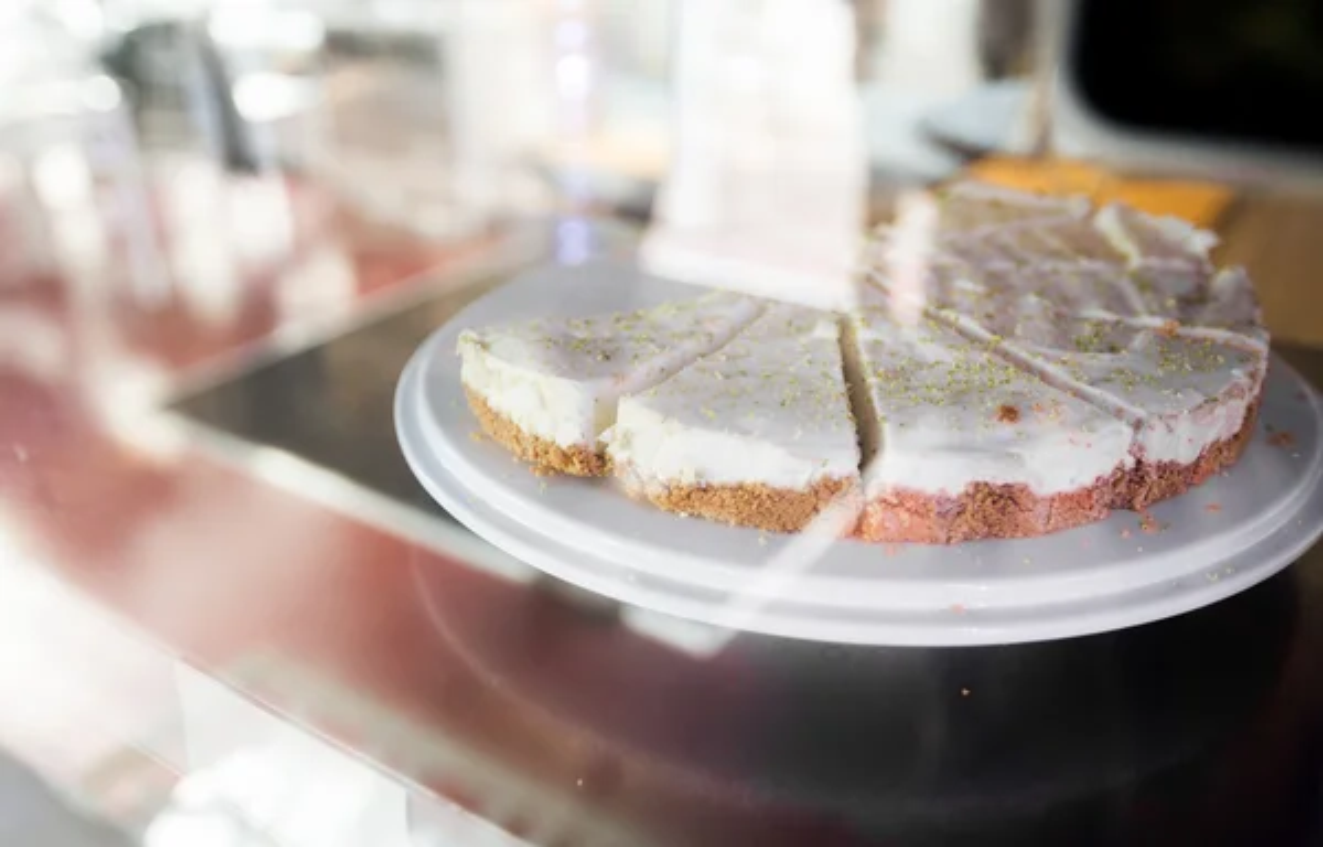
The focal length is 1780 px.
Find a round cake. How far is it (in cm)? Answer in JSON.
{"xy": [909, 382], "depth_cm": 55.2}
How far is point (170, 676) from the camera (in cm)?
47.8
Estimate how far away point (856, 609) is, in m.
0.474
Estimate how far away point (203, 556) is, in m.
0.517
